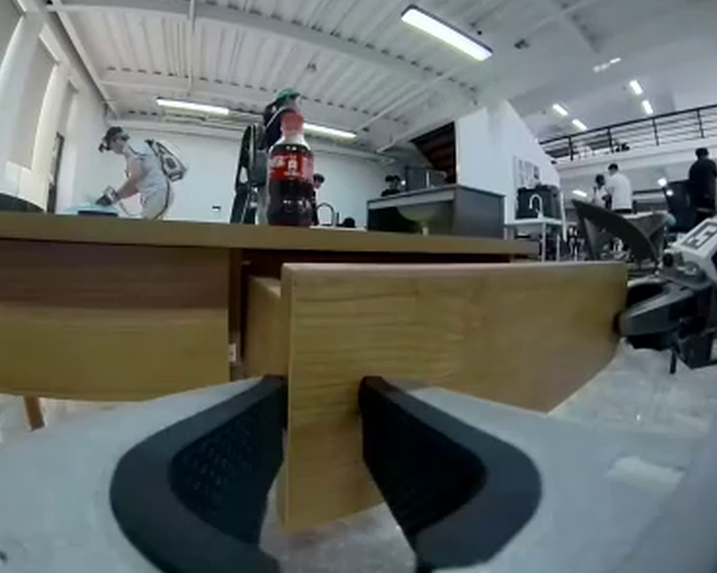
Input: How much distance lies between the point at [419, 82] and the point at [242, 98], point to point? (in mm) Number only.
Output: 2807
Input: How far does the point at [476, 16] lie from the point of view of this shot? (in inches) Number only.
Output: 89.9
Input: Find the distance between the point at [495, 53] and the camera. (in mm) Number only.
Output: 2912
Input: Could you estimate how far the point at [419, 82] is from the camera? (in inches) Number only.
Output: 139.1
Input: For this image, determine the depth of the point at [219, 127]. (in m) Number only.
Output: 4.612
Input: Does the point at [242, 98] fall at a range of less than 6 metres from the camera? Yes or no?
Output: yes
